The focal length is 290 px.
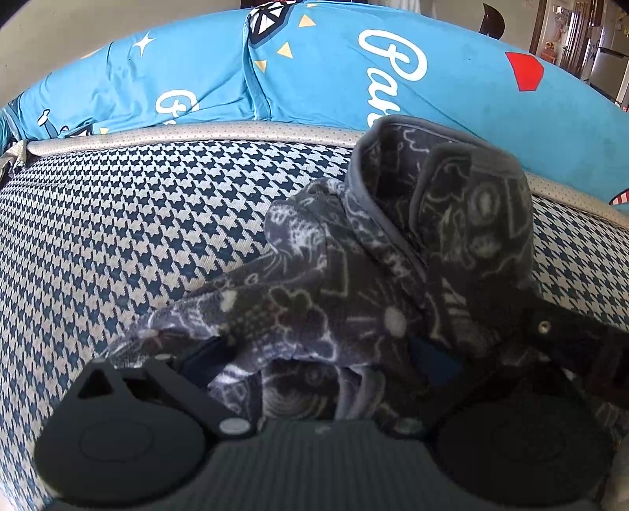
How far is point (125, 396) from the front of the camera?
0.060 meters

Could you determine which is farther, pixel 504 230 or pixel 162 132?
pixel 162 132

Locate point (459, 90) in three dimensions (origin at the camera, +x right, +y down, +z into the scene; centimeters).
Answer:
(16.5, -21.4, 27.1)

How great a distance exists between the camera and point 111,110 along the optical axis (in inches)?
13.38

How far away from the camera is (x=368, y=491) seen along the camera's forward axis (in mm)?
40

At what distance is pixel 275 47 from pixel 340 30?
0.267ft

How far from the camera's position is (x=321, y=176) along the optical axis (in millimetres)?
282

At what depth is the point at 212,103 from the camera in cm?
33.1

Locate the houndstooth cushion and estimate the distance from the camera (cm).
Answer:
(138, 220), 25.3 cm

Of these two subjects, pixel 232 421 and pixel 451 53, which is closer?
pixel 232 421

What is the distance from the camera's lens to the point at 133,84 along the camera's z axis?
31.5 cm

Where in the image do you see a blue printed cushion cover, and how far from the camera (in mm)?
[315,71], 290 mm

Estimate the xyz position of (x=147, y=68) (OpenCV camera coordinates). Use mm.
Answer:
(-260, -304, 301)

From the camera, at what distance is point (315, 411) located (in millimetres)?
136

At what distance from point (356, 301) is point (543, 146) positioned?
1.186ft

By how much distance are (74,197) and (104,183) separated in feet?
0.178

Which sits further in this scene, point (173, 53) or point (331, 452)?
point (173, 53)

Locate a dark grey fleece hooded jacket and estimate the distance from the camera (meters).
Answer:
(354,299), 0.130 meters

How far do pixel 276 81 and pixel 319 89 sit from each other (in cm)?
5.5

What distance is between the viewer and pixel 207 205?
26.1cm
